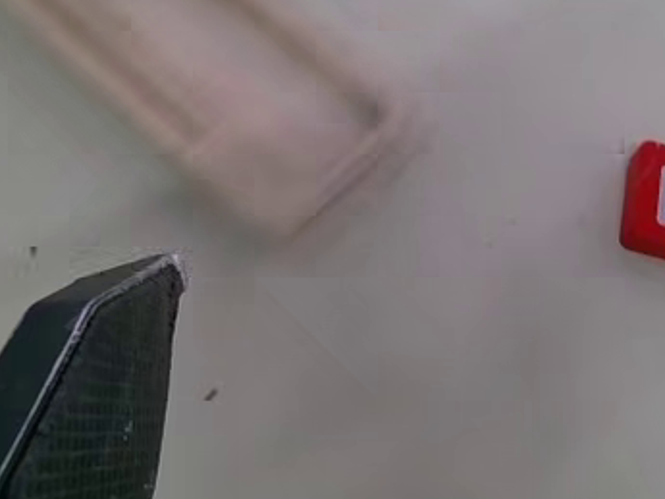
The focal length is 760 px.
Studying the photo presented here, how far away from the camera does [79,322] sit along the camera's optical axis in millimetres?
73

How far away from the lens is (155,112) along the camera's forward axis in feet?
0.681

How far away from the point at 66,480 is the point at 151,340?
0.027 m

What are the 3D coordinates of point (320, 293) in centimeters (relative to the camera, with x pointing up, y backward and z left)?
(-1.1, -18.8, 0.3)

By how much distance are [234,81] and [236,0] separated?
31mm

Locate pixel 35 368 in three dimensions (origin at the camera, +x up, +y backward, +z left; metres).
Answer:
(-0.011, -0.068, 0.026)

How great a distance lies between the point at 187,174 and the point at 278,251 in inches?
1.28

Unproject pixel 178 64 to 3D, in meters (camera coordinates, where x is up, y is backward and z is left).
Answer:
(0.053, -0.217, 0.044)

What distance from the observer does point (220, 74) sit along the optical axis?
0.217 m

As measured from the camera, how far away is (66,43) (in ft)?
0.697

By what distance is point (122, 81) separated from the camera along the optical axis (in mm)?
211

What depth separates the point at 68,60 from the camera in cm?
21.0

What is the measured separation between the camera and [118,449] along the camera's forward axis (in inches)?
3.05

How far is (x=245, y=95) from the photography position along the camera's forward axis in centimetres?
21.4

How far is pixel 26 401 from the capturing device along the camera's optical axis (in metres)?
0.064

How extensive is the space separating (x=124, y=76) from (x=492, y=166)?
0.346 feet
